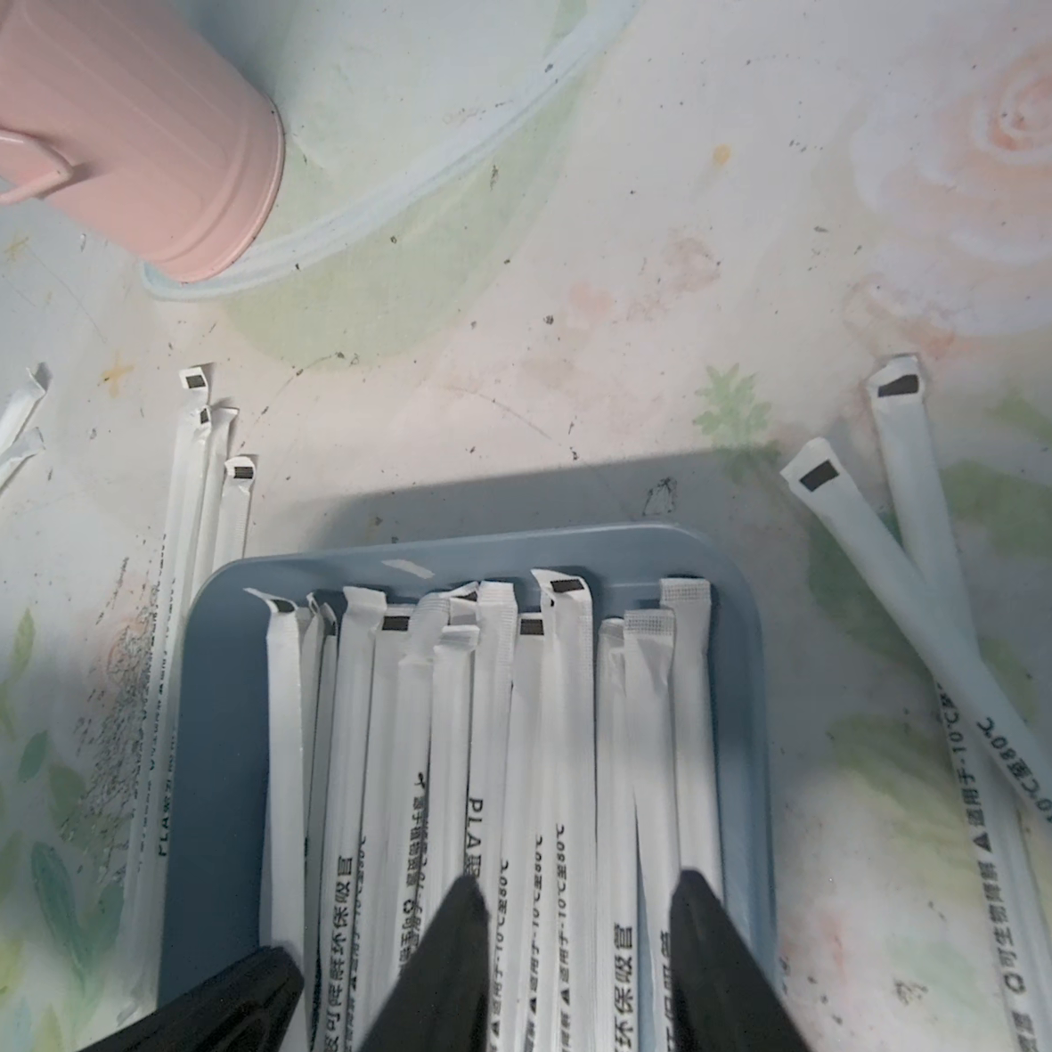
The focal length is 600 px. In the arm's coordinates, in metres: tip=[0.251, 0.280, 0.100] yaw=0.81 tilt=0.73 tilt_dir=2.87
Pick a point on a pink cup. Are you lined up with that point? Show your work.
Pink cup: at (82, 94)
Going straight down, the gripper lands at: (679, 791)
Error right in the image: about -0.187 m
Error up in the image: about 0.214 m
Image right, in the arm's axes = (cos(yaw), sin(yaw)) = (cos(0.81), sin(0.81)) = (0.689, 0.724)
Image up, in the arm's axes = (-sin(yaw), cos(yaw)) = (-0.724, 0.689)
Move = error right * image right + error up * image up = -0.187 * (0.689, 0.724) + 0.214 * (-0.724, 0.689) = (-0.284, 0.012) m
Goal = tip + move = (0.251, 0.280) + (-0.284, 0.012) = (-0.033, 0.292) m
Length of the move = sqrt((-0.284)^2 + 0.012^2) = 0.284 m
Lined up (within 0.02 m)? 0.284 >= 0.02, so no
